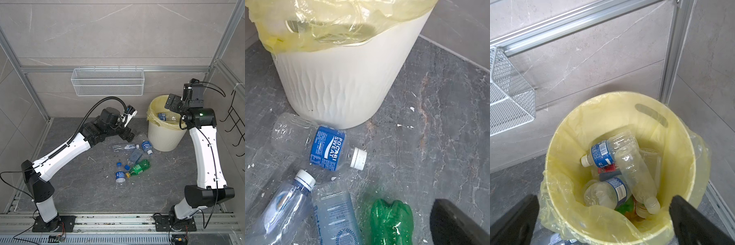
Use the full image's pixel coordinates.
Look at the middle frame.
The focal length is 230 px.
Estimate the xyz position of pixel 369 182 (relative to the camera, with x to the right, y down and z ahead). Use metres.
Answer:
(-0.001, 0.093, 0.434)

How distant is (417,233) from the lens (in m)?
0.418

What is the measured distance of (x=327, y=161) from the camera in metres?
0.382

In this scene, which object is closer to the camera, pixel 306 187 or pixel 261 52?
pixel 306 187

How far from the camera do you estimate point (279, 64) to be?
12.32 inches

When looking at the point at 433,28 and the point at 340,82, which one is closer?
the point at 340,82

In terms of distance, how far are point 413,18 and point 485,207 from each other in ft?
1.120

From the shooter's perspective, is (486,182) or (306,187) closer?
(306,187)

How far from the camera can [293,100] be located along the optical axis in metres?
0.406

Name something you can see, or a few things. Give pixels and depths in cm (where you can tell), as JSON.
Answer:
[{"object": "pale-labelled bottle", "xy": [340, 232], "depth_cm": 34.2}, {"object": "Pocari Sweat bottle", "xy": [323, 147], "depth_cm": 37.9}, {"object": "white-capped clear bottle", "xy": [276, 220]}, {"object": "green bottle", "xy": [390, 242], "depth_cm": 35.4}]

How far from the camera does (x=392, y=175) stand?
44.6cm

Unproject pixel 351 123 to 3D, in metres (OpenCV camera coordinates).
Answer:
(-0.032, 0.000, 0.443)

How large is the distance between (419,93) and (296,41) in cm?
35.3

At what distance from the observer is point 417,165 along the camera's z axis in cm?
46.1

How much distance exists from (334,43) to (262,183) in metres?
0.290

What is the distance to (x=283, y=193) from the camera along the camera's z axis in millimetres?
390

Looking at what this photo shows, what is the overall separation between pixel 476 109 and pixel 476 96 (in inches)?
1.16

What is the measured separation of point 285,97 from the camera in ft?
1.535
